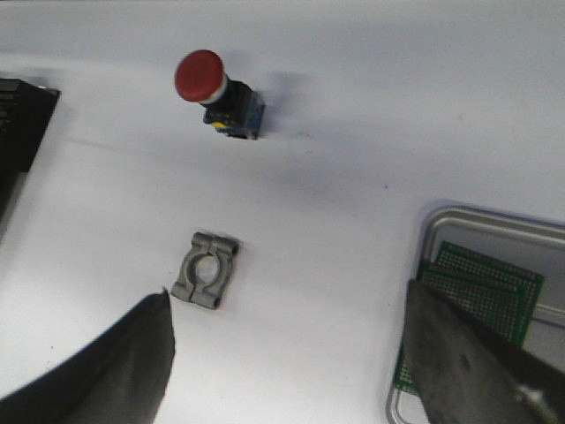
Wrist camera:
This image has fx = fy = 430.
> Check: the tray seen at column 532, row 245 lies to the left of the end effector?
nope
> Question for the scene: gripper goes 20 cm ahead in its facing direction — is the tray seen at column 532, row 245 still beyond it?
nope
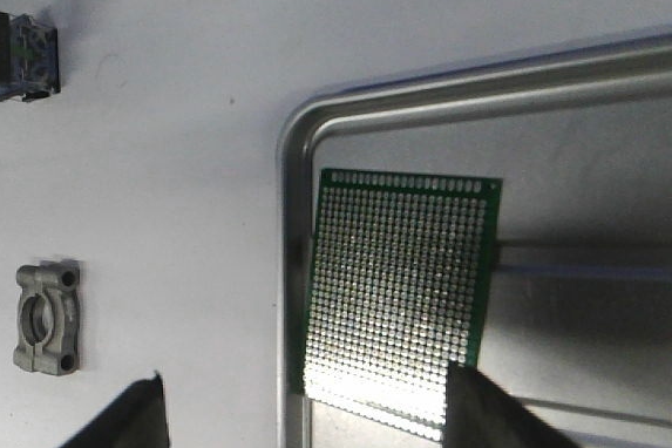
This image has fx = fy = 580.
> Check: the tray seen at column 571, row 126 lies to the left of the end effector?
nope
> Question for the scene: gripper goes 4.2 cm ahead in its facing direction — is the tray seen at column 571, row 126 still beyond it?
yep
